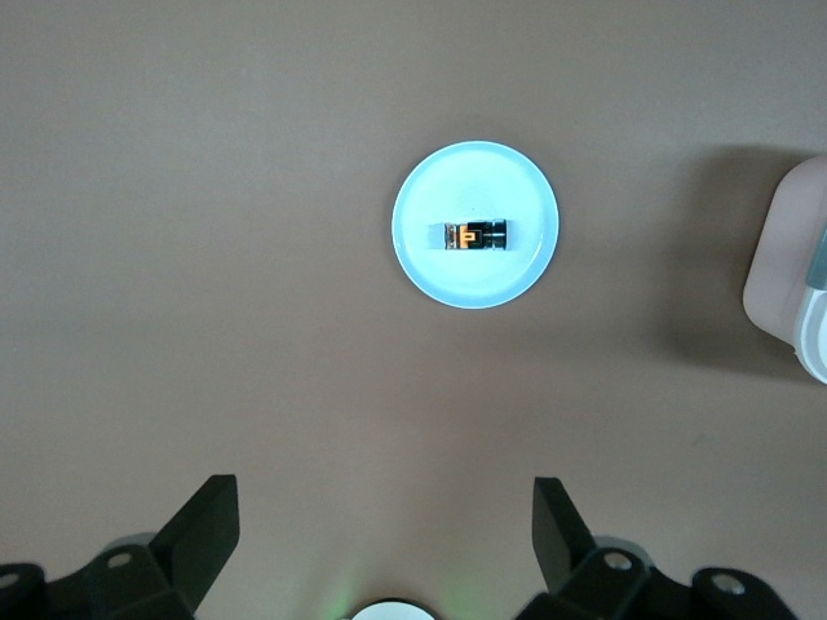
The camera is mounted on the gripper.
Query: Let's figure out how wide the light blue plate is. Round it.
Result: 18 centimetres
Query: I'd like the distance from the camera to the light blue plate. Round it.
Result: 56 centimetres
